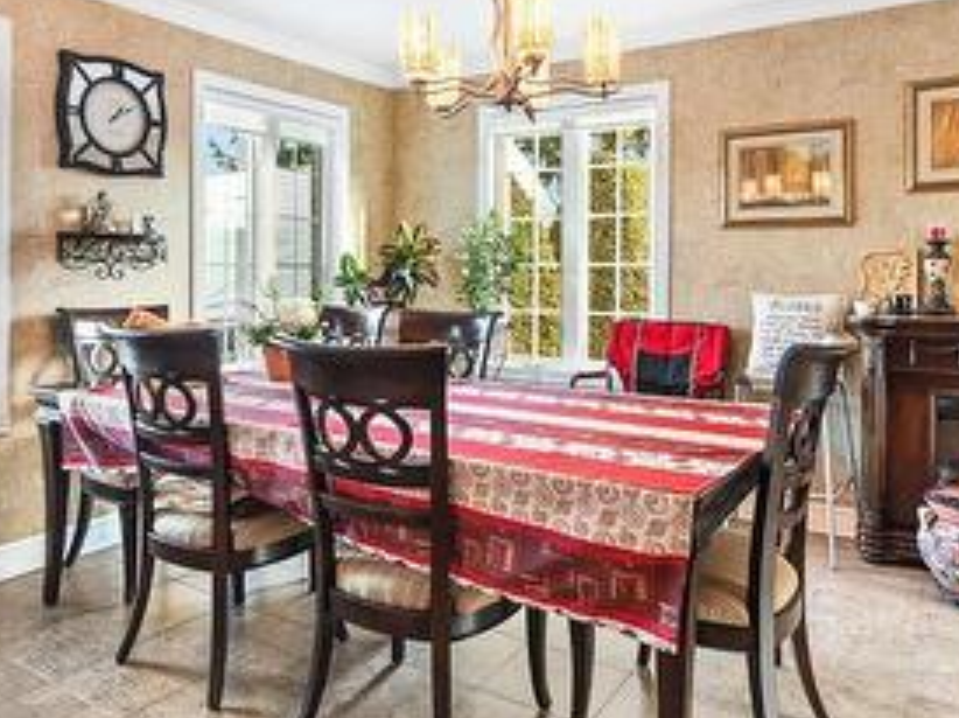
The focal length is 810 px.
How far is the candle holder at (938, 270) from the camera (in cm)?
345.9
